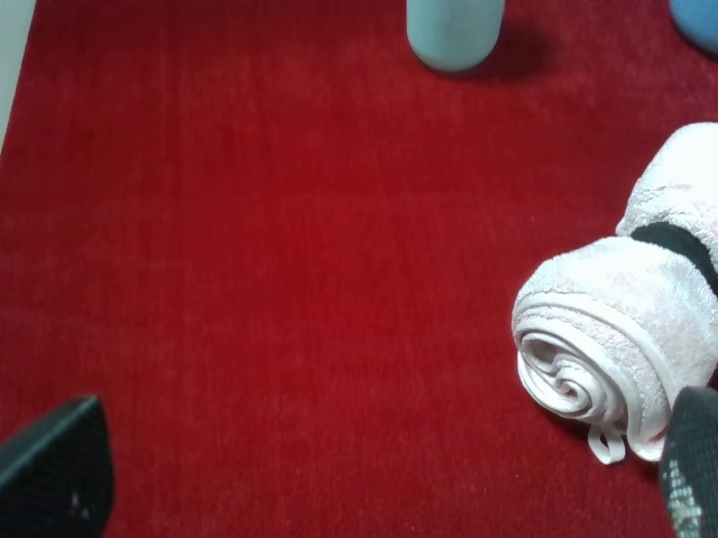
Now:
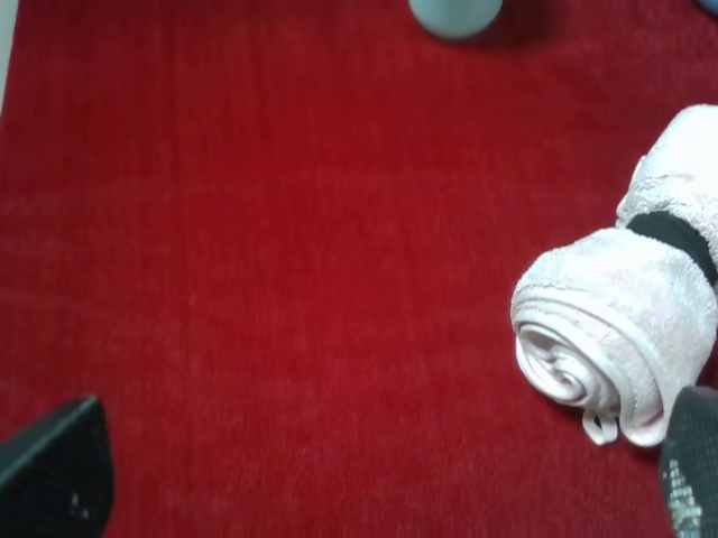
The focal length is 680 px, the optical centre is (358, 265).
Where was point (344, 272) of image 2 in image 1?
[342, 291]
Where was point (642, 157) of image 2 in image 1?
[638, 179]
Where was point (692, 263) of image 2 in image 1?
[694, 269]
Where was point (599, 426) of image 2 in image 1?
[606, 445]
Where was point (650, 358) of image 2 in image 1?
[656, 360]
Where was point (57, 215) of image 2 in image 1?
[54, 235]
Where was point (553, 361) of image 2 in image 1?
[556, 372]
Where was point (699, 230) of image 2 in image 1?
[699, 237]
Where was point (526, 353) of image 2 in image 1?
[528, 368]
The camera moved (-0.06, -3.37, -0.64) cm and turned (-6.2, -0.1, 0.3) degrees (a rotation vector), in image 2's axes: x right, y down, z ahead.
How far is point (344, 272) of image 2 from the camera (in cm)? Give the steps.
Match in image 1: (342, 291)
Lens distortion: small
With the camera's turn undone = (342, 291) rotated by (6.2, 0.1, -0.3) degrees = (343, 217)
Disparity in y = 217 - 272 = -55 px
Pixels from centre = 217 - 265 = -48 px
Depth = (focal length × move down - pixels from centre × move ahead) / disparity = (680 × (-3.37) - (-48) × (-0.64)) / (-55) = (-2291.6 - 30.72) / (-55) = -2322.32 / (-55) = 42.2 cm
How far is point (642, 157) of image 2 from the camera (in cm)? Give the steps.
Match in image 1: (638, 179)
Lens distortion: small
With the camera's turn undone = (638, 179) rotated by (6.2, 0.1, -0.3) degrees = (644, 101)
Disparity in y = 101 - 157 = -56 px
Pixels from centre = 101 - 265 = -164 px
Depth = (focal length × move down - pixels from centre × move ahead) / disparity = (680 × (-3.37) - (-164) × (-0.64)) / (-56) = (-2291.6 - 104.96) / (-56) = -2396.56 / (-56) = 42.8 cm
